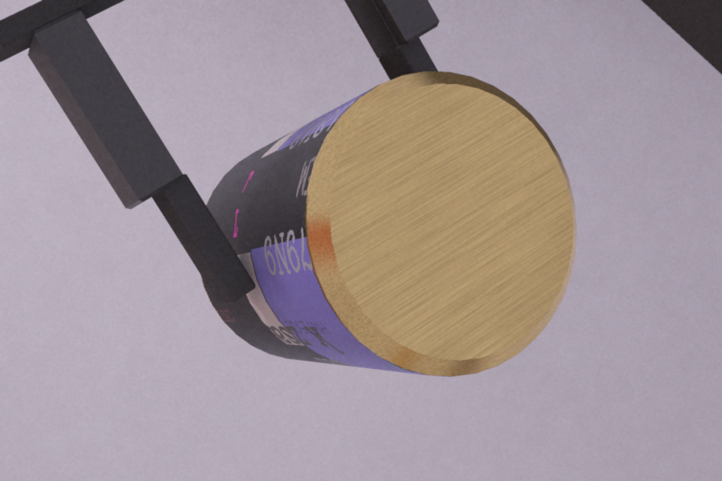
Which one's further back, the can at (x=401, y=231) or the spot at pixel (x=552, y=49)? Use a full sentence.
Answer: As for the can at (x=401, y=231) and the spot at pixel (x=552, y=49), the farther away is the spot at pixel (x=552, y=49).
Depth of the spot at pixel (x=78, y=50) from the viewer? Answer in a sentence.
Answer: The distance between the camera and the spot at pixel (x=78, y=50) comes out to 24 cm.
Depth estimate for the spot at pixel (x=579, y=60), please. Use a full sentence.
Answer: Judging by eye, the spot at pixel (x=579, y=60) is 69 cm from the camera.
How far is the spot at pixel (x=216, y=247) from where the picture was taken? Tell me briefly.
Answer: The spot at pixel (x=216, y=247) sits 25 cm from the camera.
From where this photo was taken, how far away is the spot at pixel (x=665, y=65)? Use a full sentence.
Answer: From where the picture was taken, the spot at pixel (x=665, y=65) is about 69 cm away.
